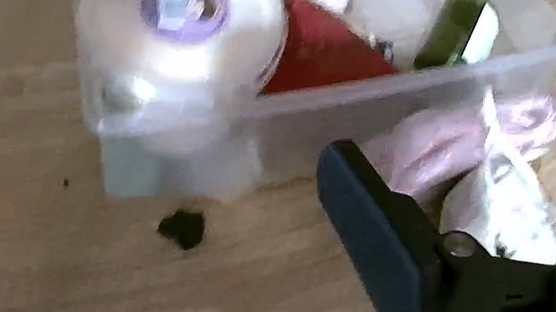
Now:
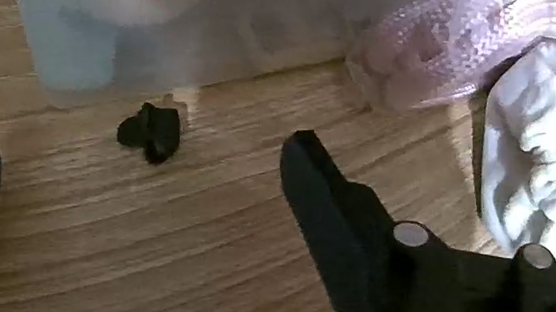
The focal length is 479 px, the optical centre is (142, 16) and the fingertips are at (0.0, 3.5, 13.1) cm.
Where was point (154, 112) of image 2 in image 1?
[185, 215]
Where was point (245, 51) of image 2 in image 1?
[254, 173]
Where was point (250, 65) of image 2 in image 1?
[258, 181]
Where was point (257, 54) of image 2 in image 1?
[263, 174]
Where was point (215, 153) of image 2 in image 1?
[230, 242]
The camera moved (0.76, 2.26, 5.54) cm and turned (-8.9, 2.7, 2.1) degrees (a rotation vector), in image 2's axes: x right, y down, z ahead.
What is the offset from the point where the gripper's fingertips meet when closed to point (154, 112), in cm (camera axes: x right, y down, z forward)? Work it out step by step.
Same point in image 1: (185, 215)
Lens distortion: too large to triangulate
Estimated depth ≈ 13.9 cm
Right of the camera = (x - centre x) * depth / focal length = (154 - 142) * 13.9 / 479 = 0.3 cm
Down from the camera = (y - centre y) * depth / focal length = (112 - 16) * 13.9 / 479 = 2.8 cm
Offset = (right, down, depth) - fingertips = (0.3, 2.8, 13.9) - (0.0, 3.5, 13.1) = (0.3, -0.7, 0.8) cm
Between the fingers? maybe
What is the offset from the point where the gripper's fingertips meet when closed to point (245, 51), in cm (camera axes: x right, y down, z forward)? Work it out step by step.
Same point in image 1: (254, 173)
Lens distortion: too large to triangulate
Estimated depth ≈ 14.3 cm
Right of the camera = (x - centre x) * depth / focal length = (245 - 142) * 14.3 / 479 = 3.1 cm
Down from the camera = (y - centre y) * depth / focal length = (51 - 16) * 14.3 / 479 = 1.0 cm
Offset = (right, down, depth) - fingertips = (3.1, 1.0, 14.3) - (0.0, 3.5, 13.1) = (3.1, -2.5, 1.2) cm
Between the fingers? no
